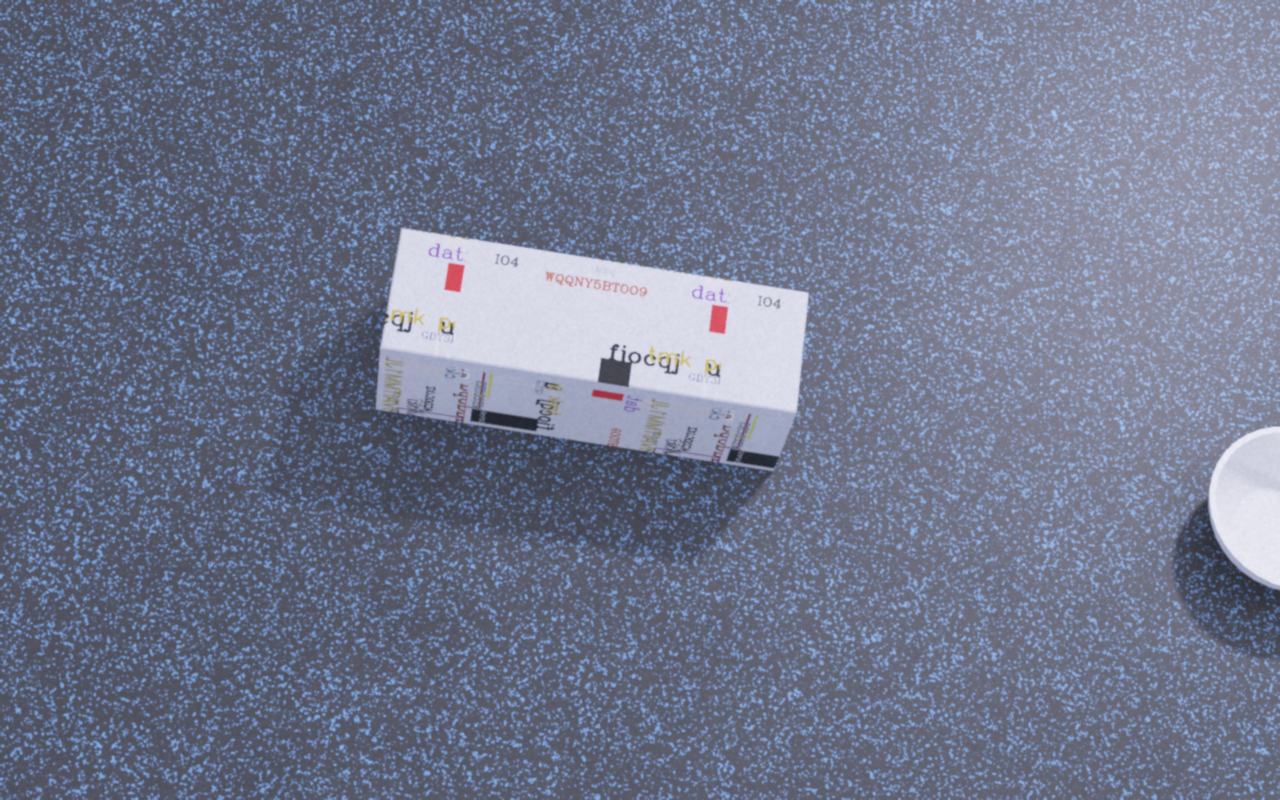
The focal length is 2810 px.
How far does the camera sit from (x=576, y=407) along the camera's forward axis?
1360 millimetres

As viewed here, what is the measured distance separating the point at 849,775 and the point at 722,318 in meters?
0.227

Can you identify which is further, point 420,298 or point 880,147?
point 880,147

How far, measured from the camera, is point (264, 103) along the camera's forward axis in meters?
1.456

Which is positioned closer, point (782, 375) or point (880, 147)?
point (782, 375)

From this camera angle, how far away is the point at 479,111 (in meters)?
1.469

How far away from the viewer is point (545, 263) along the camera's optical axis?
1355mm

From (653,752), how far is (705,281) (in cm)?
22.8

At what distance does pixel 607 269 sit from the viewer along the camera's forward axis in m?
1.358

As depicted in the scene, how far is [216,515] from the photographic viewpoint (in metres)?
1.357

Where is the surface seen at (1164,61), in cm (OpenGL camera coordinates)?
(28.6, 18.5, -153.2)

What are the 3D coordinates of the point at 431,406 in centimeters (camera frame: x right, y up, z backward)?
(-10.2, -0.3, -137.9)

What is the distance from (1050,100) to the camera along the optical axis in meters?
1.513

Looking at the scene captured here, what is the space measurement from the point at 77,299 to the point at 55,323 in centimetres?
1.7

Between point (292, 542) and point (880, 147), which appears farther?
point (880, 147)

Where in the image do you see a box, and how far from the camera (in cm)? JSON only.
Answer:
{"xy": [591, 350], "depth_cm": 133.8}

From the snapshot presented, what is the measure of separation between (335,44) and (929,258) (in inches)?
13.03

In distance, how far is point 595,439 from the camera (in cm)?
139.1
